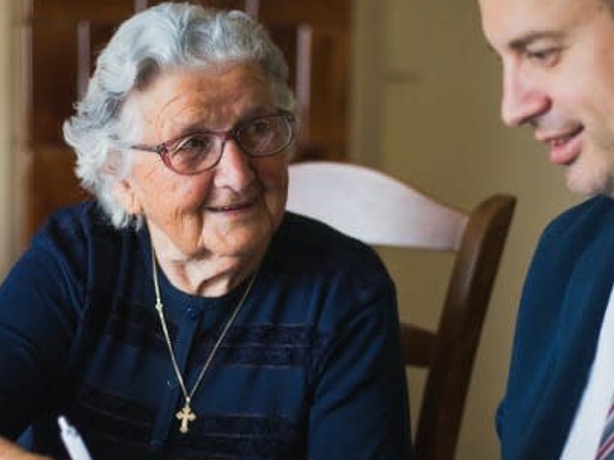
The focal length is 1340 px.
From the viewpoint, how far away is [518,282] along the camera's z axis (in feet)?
12.7

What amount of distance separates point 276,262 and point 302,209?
363 millimetres

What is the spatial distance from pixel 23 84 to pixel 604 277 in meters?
2.20

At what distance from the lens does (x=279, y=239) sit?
74.7 inches

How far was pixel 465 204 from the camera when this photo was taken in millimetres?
3797

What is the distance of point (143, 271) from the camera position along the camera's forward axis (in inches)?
74.1

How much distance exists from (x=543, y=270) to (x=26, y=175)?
205 cm

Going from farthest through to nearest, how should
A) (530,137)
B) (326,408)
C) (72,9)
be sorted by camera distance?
1. (530,137)
2. (72,9)
3. (326,408)

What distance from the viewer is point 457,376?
1.91 meters

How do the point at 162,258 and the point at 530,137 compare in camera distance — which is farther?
the point at 530,137

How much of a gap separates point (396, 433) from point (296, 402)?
5.7 inches

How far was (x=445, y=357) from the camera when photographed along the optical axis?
192 centimetres

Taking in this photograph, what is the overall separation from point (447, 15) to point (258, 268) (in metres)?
2.04

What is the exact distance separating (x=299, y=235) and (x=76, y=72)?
4.90 ft

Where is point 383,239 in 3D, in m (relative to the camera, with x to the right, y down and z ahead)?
(0.12, 0.02, 2.14)

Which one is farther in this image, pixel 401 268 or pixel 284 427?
pixel 401 268

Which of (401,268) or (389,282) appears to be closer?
(389,282)

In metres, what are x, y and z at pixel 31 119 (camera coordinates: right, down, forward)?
(-0.66, -0.27, 3.23)

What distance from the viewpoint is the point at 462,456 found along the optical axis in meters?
3.94

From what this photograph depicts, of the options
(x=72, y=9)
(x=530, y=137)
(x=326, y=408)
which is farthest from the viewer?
(x=530, y=137)

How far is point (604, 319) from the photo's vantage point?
4.32ft

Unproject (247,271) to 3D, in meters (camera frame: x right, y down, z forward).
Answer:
(-0.08, 0.06, 1.85)

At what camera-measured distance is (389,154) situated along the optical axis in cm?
370
